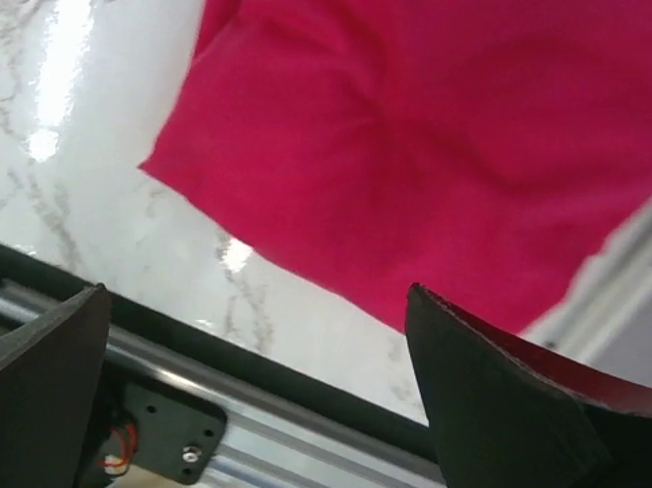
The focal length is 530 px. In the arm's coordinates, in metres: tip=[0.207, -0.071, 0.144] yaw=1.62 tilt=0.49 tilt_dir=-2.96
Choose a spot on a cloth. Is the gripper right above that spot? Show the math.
Cloth: at (436, 97)
Spot straight below the gripper: (273, 186)
Gap right in the picture ≈ 0.073 m
Gap up in the picture ≈ 0.042 m
Picture right, in the arm's axes = (cos(yaw), sin(yaw)) = (cos(1.62), sin(1.62)) = (-0.049, 0.999)
Picture up, in the arm's axes = (-sin(yaw), cos(yaw)) = (-0.999, -0.049)
Move = gap right · picture right + gap up · picture up = 0.073 · (-0.049, 0.999) + 0.042 · (-0.999, -0.049) = (-0.046, 0.071) m
New position = tip + move = (0.207, -0.071) + (-0.046, 0.071) = (0.161, 0.000) m
Distance to move = √((-0.046)² + 0.071²) = 0.085 m
Lined up (within 0.02 m)? 0.085 ≥ 0.02, so no
